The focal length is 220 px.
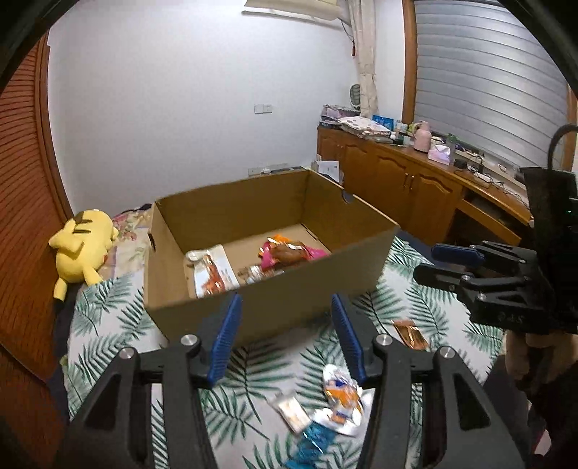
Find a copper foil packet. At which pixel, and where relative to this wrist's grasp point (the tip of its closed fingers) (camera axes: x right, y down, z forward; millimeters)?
(410, 334), offset (169, 95, 120)

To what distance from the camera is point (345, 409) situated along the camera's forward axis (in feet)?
0.59

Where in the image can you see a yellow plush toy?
[81,249]

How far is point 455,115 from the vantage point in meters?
1.14

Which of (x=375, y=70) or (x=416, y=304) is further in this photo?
(x=375, y=70)

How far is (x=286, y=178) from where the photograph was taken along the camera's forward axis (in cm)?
41.9

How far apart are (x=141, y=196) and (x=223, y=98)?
3.682ft

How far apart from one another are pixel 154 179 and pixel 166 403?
6.709 ft

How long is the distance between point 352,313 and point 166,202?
351 millimetres

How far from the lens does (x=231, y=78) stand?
147.2cm

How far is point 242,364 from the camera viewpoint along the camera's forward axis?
23.7 cm

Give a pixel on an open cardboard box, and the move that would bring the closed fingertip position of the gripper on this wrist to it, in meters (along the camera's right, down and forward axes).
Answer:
(303,289), offset (0.018, 0.019, 0.104)

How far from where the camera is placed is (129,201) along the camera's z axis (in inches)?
63.64

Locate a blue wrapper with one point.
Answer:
(311, 447)

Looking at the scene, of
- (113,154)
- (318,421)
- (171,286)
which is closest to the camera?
(318,421)

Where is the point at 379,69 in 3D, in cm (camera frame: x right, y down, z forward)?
(87.0, -161.0, 149.8)

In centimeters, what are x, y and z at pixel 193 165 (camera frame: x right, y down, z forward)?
(-83.3, -65.5, 177.2)

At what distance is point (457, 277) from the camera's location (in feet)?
0.43

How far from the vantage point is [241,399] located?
7.84 inches

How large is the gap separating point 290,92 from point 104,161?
179.1 cm
